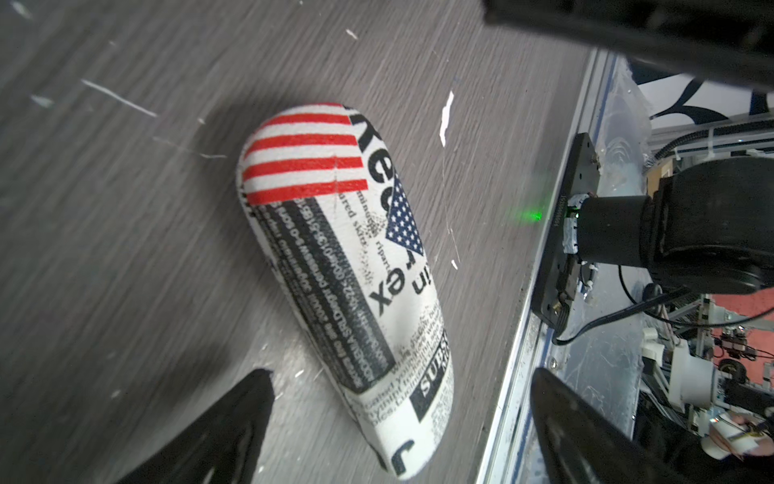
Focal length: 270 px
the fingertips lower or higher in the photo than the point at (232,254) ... lower
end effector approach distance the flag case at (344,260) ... 0.5 inches
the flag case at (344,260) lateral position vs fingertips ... 0.6 inches left
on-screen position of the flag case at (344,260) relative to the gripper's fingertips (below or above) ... above
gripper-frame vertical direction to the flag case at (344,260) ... up
